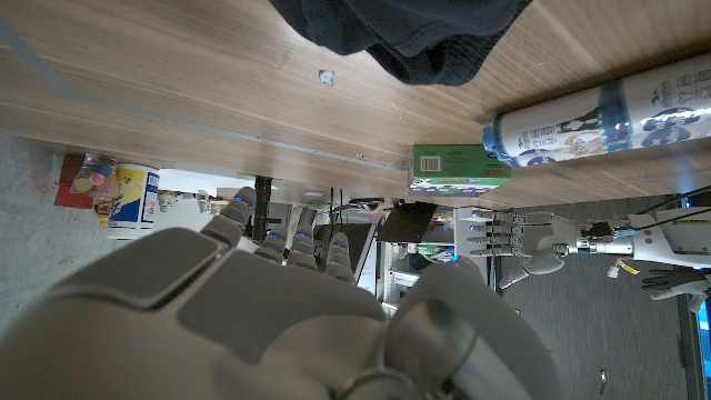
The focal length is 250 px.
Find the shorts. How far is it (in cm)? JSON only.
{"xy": [401, 32], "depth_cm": 13.9}
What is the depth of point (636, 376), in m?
1.463
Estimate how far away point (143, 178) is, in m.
0.748
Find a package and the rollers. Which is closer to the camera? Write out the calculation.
Package: pixel (461, 165), depth ≈ 40.7 cm
Rollers: pixel (611, 117), depth ≈ 23.1 cm
Compare the depths: 23.1 < 40.7
Closer to the camera: rollers
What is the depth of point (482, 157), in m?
0.405
